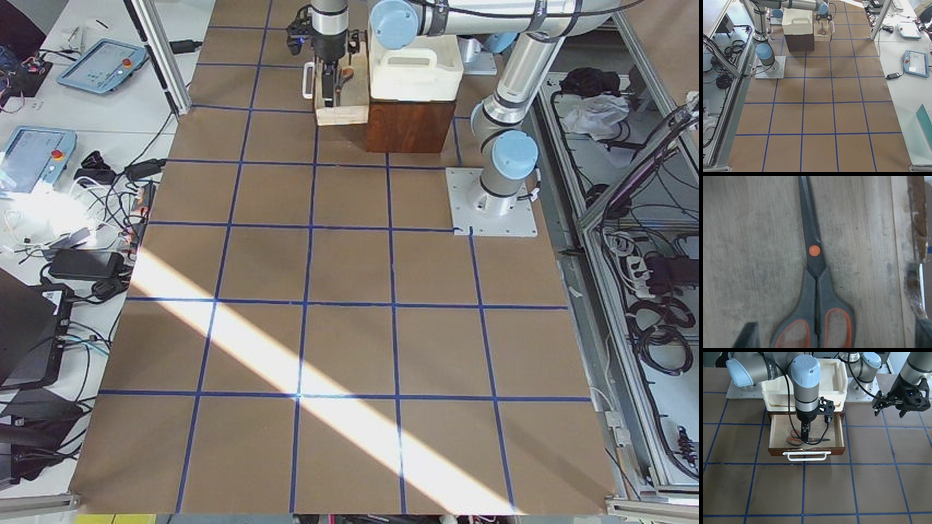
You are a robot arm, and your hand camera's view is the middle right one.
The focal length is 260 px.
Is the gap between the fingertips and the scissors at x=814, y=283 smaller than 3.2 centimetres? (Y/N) N.
